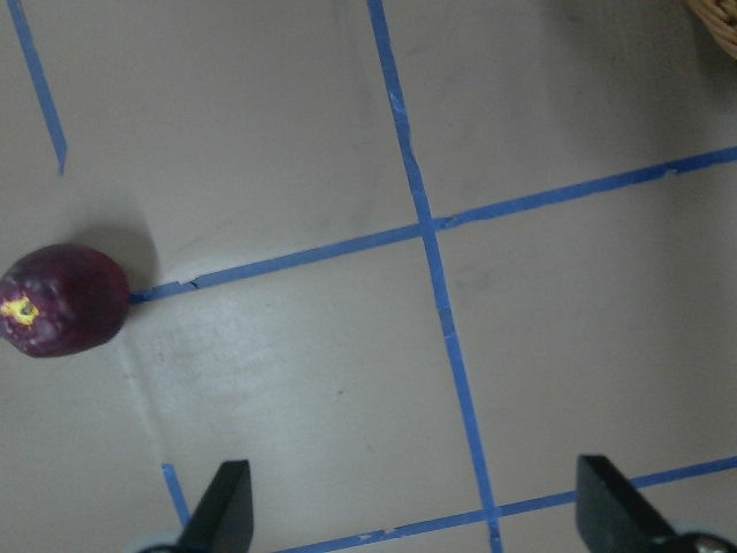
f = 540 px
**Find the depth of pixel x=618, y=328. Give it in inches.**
Its depth is about 15.8 in.

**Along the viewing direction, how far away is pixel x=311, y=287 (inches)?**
That's 15.7 in.

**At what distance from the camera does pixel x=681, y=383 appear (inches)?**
16.1 in, roughly.

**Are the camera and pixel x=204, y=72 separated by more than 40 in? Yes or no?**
No.

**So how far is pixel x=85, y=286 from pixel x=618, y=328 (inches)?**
Just about 14.8 in.

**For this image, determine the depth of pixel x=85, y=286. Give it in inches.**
About 13.5 in from the camera.

